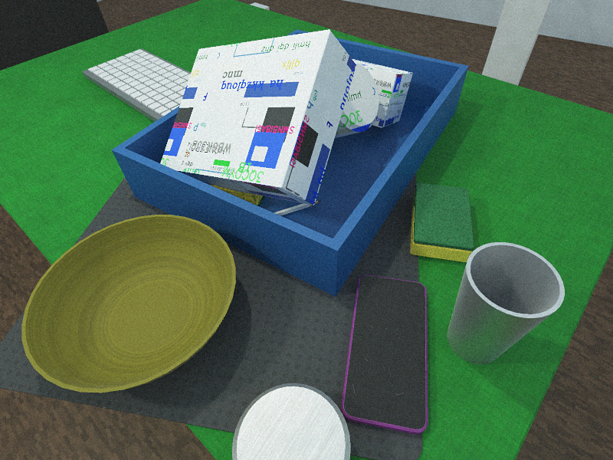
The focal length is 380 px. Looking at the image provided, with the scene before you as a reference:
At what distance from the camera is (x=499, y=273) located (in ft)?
1.050

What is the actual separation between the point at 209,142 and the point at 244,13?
686 mm

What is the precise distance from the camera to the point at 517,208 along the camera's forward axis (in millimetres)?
466

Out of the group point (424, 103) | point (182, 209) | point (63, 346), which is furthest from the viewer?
point (424, 103)

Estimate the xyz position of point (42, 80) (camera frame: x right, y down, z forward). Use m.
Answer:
(-0.510, -0.288, 0.735)

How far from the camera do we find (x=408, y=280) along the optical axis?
1.279 feet

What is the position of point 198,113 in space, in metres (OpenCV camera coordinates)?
(-0.126, -0.136, 0.442)

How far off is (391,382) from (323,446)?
0.276 feet

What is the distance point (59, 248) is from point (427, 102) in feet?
1.847

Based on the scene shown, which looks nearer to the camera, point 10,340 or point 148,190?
point 10,340

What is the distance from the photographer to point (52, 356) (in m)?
0.319

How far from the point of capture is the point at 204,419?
31.5 cm

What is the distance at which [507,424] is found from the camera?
0.307 meters

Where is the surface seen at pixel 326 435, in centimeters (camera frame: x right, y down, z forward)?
(1.4, 14.7, 27.2)

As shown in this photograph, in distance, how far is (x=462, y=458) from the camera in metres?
0.292

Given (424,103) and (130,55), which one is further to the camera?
(130,55)

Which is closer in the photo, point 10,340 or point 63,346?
point 63,346

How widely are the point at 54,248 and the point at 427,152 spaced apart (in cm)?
49.0

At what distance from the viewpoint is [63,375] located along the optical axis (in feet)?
0.998

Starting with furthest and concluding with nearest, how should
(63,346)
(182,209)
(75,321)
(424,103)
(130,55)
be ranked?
(130,55), (424,103), (182,209), (75,321), (63,346)

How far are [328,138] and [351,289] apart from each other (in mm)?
157

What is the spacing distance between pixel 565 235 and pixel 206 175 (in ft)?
1.345

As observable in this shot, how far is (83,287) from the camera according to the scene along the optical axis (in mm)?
381
